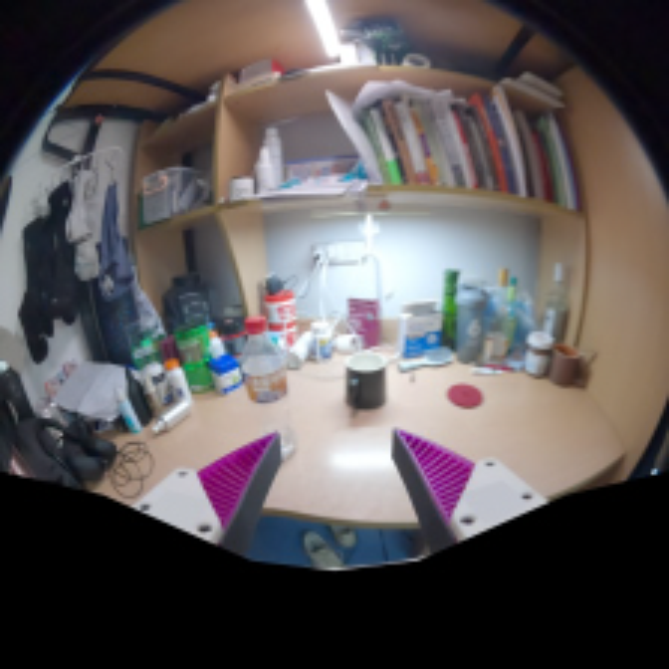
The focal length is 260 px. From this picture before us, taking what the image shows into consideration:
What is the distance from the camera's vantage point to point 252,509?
3.45 inches

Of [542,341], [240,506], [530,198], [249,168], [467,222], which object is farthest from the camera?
[467,222]

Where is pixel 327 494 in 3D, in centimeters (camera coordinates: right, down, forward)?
(-1.4, 24.6, 34.3)

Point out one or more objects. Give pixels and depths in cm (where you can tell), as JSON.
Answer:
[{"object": "clear bottle", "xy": [264, 365]}, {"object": "bright strip light", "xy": [324, 31]}, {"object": "dark cup", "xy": [365, 380], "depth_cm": 53.2}, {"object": "small red disc", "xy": [464, 392], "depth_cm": 56.9}, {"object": "tall green bottle", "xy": [452, 306], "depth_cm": 73.3}, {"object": "wooden desk", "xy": [344, 449], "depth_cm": 43.9}]

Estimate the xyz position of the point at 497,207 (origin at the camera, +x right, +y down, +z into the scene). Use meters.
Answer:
(0.489, -0.381, 0.609)

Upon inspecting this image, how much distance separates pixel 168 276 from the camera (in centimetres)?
87.3

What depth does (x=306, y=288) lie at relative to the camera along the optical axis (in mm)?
1005

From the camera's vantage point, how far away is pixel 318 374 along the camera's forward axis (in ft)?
2.325

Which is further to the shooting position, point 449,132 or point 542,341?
point 542,341

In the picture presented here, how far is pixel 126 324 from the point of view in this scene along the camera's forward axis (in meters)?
0.606

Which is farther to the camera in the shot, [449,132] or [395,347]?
[395,347]

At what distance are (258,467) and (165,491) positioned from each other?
0.046 metres

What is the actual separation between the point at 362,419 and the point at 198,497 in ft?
1.553

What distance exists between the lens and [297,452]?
1.430ft

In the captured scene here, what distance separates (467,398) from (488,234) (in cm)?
64.3

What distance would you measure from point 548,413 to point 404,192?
61.3cm

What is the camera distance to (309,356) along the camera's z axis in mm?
807

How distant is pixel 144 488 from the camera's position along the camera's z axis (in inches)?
11.85
